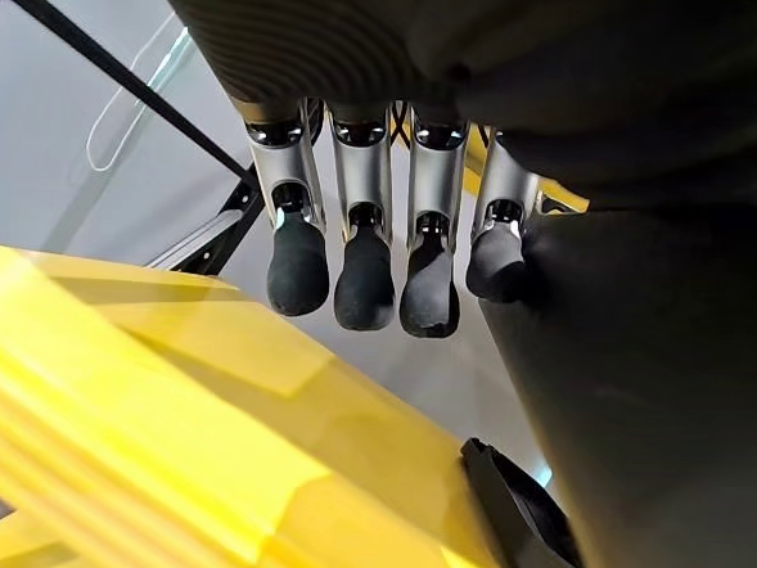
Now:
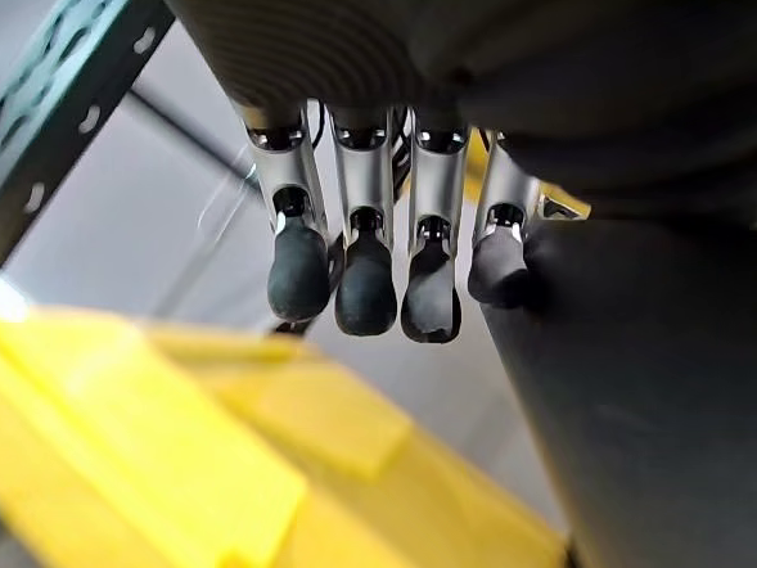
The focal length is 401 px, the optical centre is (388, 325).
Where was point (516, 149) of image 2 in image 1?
on the gripper
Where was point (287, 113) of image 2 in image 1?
on the gripper
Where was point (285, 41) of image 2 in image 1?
on the gripper
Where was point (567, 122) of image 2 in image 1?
on the gripper
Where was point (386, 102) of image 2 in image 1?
on the gripper
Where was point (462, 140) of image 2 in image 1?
on the gripper
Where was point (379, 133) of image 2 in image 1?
on the gripper
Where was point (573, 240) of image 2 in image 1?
on the gripper
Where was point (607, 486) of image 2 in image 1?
on the gripper
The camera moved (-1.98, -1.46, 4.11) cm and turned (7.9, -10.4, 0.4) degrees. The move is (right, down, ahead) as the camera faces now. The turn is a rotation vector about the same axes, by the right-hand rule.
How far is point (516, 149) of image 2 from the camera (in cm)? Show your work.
Same point in image 1: it moves with the camera, so can't triangulate
Estimated depth: about 8.2 cm
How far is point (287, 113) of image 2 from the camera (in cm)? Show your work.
Same point in image 1: it moves with the camera, so can't triangulate
Estimated depth: about 9.6 cm
